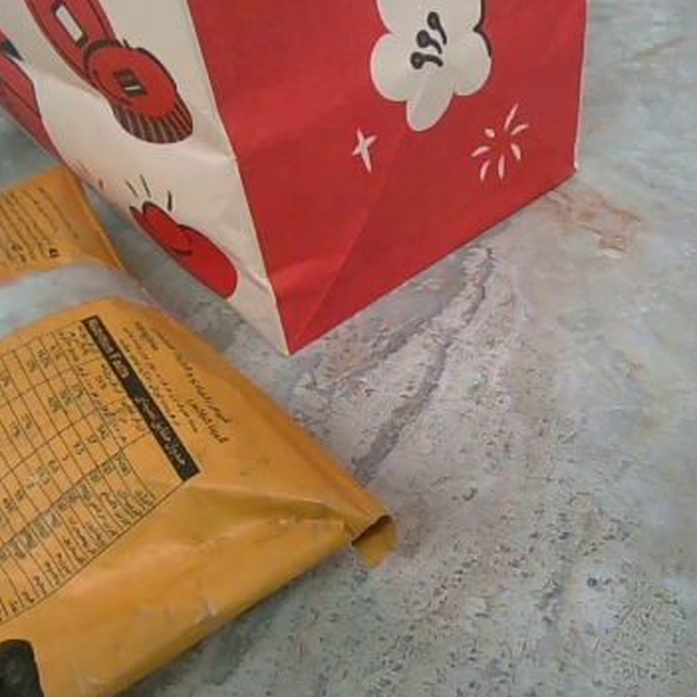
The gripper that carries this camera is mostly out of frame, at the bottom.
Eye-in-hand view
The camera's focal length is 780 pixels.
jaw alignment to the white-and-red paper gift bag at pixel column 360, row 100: Left 0.5 inches; up 2.3 inches.
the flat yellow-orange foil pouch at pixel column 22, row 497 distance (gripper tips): 3.1 inches.
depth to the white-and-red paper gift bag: 6.4 inches.
